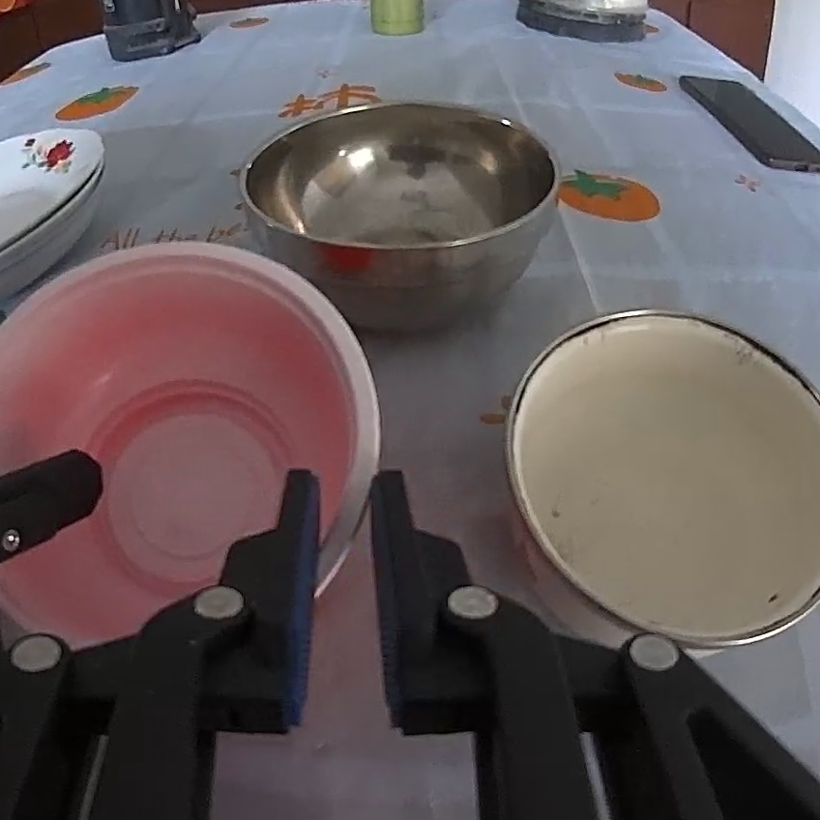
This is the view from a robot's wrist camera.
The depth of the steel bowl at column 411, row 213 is 9.8 inches.
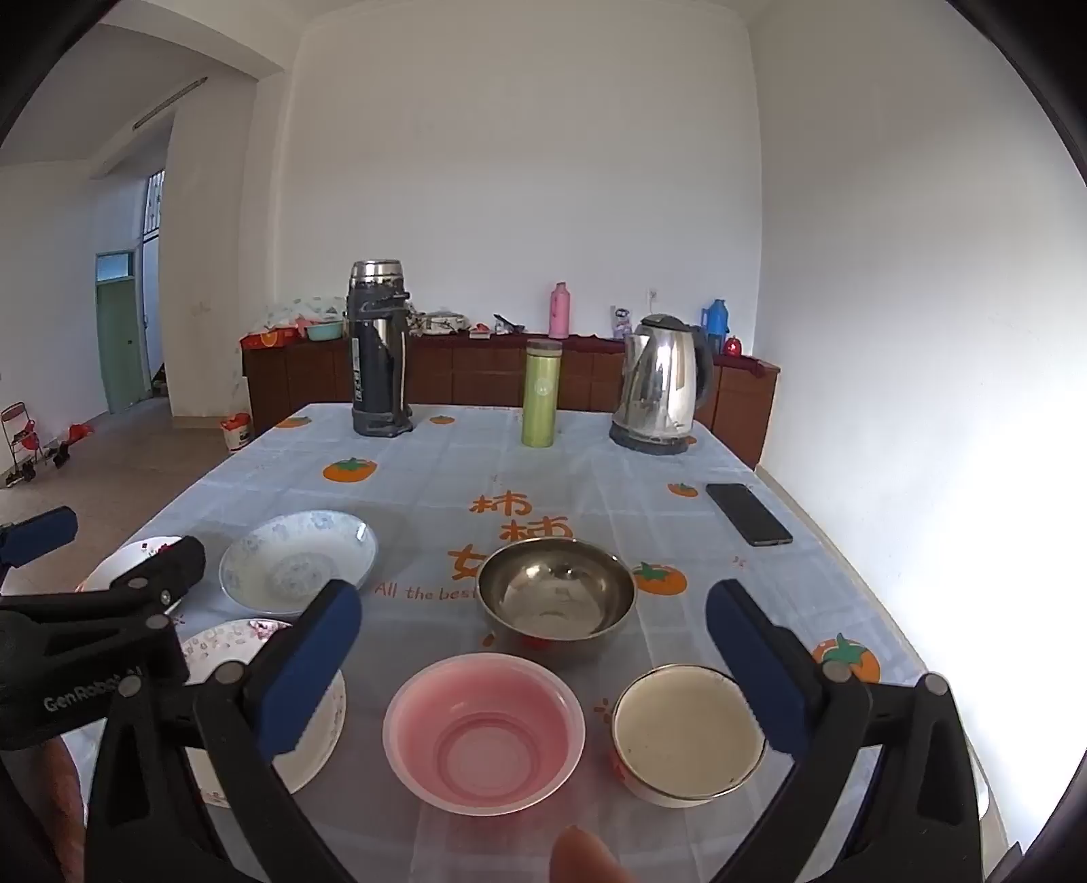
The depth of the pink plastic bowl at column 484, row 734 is 9.5 inches.
